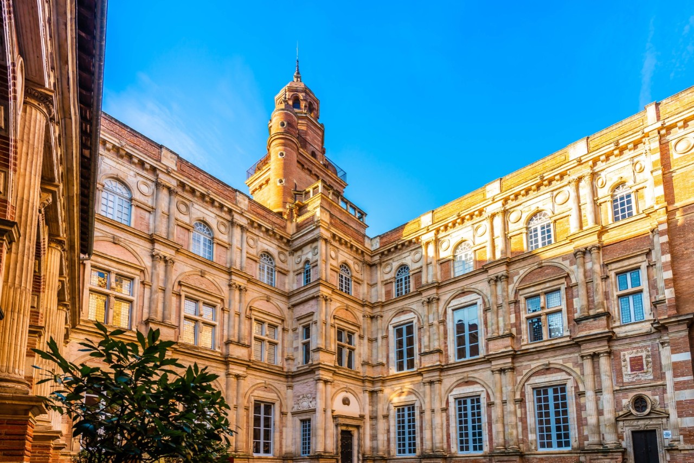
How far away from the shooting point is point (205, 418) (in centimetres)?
602

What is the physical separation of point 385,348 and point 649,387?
1346cm

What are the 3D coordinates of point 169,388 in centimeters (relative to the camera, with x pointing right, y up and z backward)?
(-175, -155, -566)

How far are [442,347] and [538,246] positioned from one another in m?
6.77

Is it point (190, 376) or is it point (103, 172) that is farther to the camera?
point (103, 172)

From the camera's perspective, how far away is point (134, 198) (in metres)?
24.8

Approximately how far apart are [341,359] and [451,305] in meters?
6.31

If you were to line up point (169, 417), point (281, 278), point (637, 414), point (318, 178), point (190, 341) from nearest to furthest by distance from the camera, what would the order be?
point (169, 417), point (637, 414), point (190, 341), point (281, 278), point (318, 178)

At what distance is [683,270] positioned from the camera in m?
21.4

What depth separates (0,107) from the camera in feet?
23.6

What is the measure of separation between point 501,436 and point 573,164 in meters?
12.4

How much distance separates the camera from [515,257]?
26859mm

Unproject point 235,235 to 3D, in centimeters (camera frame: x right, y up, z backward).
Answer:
(-556, -22, -2864)

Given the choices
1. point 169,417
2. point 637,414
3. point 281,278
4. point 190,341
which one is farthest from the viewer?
point 281,278

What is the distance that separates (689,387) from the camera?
20016 millimetres

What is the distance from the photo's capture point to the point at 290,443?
27.7 m

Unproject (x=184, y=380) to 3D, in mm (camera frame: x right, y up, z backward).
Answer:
(-1653, -1507, -5816)

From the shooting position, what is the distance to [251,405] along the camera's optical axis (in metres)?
26.5

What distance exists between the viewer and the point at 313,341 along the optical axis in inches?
1129

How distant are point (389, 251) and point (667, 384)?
15751mm

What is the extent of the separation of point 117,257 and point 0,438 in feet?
56.6

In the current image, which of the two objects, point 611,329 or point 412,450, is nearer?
point 611,329
